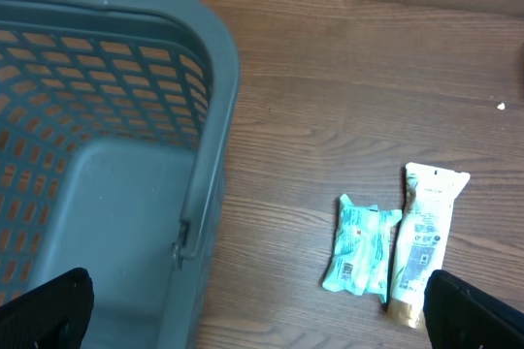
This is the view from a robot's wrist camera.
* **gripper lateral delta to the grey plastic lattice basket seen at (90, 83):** 167 mm to the left
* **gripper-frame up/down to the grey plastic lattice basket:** 16 mm up
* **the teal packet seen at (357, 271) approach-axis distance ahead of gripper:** 233 mm
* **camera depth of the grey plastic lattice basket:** 320 mm
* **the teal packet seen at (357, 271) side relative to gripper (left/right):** right
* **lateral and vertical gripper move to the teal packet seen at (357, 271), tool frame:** 130 mm to the right; 212 mm down
